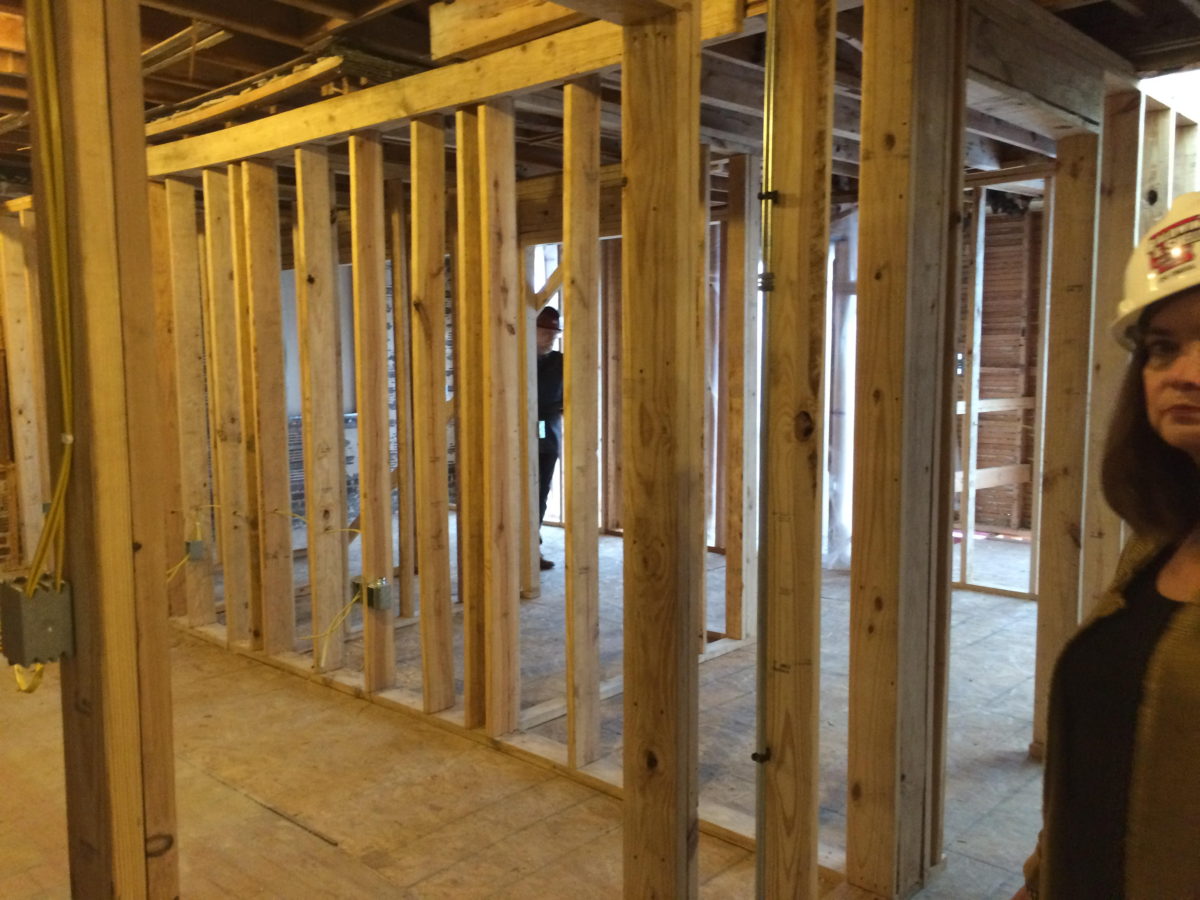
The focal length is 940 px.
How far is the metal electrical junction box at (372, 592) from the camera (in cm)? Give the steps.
Edges: (351, 592), (393, 592)
True size ≈ 15.9 cm
Size in the image = 393 - 351 = 42 px
Distance from the camera = focal length · true size / size in the image = 940 · 15.9 / 42 = 355.9 cm
